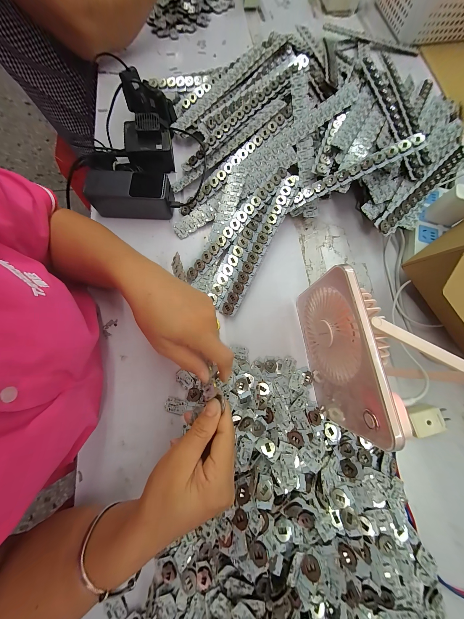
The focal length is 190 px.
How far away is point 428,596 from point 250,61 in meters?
0.861

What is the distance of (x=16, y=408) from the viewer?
150 mm

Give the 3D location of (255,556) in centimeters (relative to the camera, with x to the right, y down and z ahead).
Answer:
(2.6, 26.7, 21.1)

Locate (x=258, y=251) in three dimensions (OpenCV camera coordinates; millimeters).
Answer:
(43, -92, 310)

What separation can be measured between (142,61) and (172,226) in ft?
1.541

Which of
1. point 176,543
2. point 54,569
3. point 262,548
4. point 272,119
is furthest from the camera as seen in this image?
point 272,119

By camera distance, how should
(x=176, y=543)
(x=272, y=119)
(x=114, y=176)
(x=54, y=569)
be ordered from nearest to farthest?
1. (x=54, y=569)
2. (x=176, y=543)
3. (x=114, y=176)
4. (x=272, y=119)

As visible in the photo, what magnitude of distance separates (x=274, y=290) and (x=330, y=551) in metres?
0.322

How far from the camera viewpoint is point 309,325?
0.291 metres

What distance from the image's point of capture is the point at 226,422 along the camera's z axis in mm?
195

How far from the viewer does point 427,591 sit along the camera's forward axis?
0.752ft

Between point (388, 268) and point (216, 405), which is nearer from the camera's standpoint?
point (216, 405)

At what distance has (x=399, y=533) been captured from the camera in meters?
0.241

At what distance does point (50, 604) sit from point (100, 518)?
0.189 feet

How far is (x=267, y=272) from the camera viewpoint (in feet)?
1.050

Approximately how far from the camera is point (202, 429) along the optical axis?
0.187 m

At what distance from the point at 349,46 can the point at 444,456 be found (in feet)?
2.886

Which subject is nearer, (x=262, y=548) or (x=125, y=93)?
(x=262, y=548)

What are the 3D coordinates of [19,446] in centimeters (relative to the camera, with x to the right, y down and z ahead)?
(-17.1, 11.0, 15.7)

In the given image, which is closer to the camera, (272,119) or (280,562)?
(280,562)

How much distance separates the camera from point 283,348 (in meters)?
0.306

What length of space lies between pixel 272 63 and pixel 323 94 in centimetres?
12.4

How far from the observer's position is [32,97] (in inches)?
20.66
